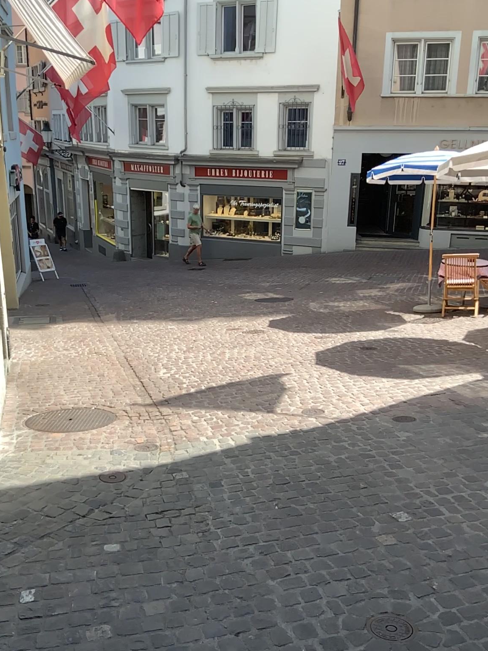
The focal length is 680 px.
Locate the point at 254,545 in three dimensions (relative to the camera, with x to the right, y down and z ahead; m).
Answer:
(0.05, 1.06, 3.27)

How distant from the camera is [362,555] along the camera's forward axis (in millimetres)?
3146

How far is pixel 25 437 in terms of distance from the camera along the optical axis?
15.1ft

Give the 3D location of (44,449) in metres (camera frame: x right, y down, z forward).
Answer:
(-1.32, 0.82, 4.45)

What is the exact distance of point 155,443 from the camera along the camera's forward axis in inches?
185

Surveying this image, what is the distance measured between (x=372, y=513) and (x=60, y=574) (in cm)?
160

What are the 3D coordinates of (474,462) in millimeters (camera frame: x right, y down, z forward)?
(1414, 844, 4203)

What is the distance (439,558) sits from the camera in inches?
122

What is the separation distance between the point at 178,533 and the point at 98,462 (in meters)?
1.10

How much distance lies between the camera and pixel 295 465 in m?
4.25

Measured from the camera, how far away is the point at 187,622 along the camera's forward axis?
2.67 meters

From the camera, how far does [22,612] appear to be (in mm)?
2721

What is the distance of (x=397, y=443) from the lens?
4.57 m

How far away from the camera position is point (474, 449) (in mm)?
4405
